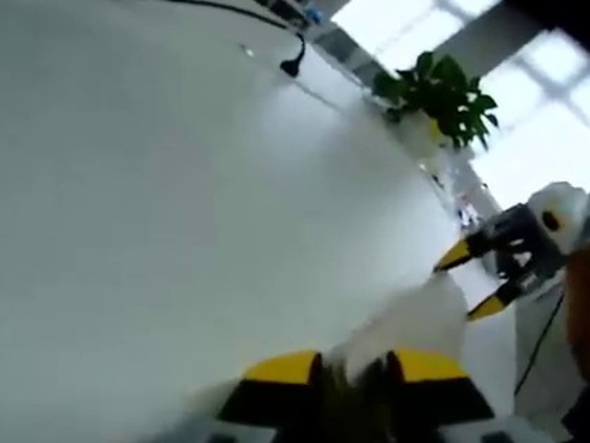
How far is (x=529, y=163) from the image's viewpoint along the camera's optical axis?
1.855 meters

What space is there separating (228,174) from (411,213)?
1.186ft

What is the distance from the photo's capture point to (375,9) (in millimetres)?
3072

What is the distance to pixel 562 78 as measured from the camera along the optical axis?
159.4 centimetres

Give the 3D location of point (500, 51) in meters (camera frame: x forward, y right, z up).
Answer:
(2.015, 1.897, 1.704)

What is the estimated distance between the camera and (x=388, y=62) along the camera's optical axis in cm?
290.3

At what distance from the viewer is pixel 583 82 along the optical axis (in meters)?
1.439

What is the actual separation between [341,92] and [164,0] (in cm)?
52.8

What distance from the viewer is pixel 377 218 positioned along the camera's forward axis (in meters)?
0.345

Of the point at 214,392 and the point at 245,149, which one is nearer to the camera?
the point at 214,392

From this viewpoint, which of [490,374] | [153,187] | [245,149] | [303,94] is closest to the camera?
[153,187]

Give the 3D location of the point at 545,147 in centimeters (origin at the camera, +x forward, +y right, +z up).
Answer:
(175.1, 204.1, 63.6)

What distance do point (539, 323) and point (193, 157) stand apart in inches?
97.30

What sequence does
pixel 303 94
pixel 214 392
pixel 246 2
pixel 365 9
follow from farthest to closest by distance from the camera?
pixel 365 9
pixel 246 2
pixel 303 94
pixel 214 392

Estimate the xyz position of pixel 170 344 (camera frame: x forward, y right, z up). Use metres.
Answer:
(0.108, -0.054, -0.049)

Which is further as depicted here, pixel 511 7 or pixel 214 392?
pixel 511 7

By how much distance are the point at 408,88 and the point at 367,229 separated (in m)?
0.826

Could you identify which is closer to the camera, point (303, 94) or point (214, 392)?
point (214, 392)

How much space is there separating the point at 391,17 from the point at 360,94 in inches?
115.99

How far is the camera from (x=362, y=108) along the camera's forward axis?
809 mm

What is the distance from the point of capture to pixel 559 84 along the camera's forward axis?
63.75 inches

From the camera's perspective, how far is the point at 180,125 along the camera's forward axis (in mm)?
195

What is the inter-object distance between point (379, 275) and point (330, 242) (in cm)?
6.4
